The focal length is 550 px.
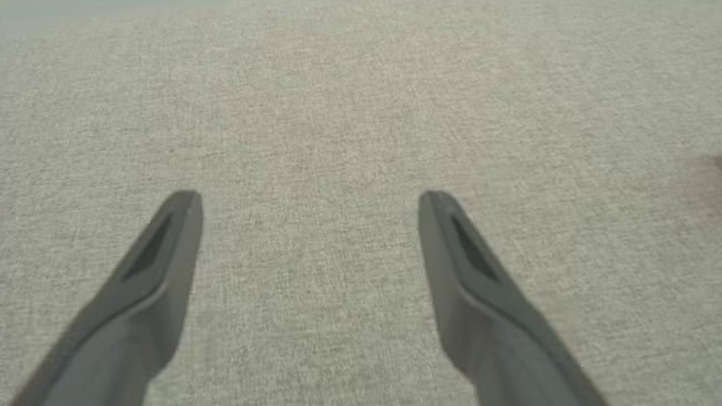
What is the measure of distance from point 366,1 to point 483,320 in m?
0.338

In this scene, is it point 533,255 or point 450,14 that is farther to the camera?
point 450,14

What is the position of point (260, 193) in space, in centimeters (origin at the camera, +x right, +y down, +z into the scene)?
(-4.1, -0.4, 22.3)

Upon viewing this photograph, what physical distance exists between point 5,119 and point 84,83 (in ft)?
0.151

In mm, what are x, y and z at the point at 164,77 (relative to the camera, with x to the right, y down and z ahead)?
(-108, -70, 291)

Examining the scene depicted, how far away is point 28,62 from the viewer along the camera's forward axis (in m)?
0.311

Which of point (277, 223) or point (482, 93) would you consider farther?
point (482, 93)

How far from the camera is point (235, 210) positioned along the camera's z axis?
0.709ft

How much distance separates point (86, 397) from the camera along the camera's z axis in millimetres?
63

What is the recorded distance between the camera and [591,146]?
9.77 inches

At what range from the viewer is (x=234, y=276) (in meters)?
0.193

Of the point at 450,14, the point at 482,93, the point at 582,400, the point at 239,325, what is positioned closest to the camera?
the point at 582,400

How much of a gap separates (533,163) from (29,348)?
0.669ft

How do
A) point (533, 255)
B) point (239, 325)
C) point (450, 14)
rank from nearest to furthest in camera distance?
point (239, 325) → point (533, 255) → point (450, 14)

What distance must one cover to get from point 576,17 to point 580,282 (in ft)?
0.710

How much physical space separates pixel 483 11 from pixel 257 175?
0.210m

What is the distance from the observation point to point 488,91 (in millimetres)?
280

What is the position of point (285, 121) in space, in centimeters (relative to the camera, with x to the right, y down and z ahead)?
(-3.6, -3.9, 25.9)

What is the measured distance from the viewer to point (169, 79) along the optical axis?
0.289m

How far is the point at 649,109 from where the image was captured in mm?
269

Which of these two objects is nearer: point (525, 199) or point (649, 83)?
point (525, 199)

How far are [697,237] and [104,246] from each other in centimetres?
22.0

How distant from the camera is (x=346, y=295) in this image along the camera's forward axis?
19.0 centimetres
